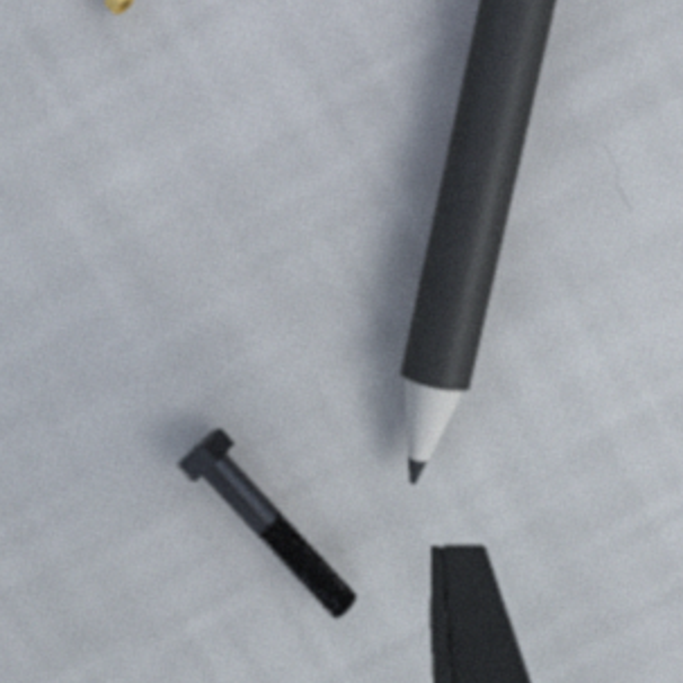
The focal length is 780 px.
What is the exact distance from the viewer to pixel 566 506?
0.145 m

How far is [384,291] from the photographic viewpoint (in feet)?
0.459

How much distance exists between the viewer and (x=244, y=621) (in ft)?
0.504

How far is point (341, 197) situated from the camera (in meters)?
0.137

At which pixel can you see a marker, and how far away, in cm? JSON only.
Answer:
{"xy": [501, 80], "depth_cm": 12.0}

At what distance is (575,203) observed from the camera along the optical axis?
0.442ft

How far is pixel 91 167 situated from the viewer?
14.0 cm

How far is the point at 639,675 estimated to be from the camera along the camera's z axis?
150 mm

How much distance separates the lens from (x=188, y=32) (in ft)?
0.440

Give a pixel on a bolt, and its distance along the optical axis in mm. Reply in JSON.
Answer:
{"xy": [264, 519], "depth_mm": 142}
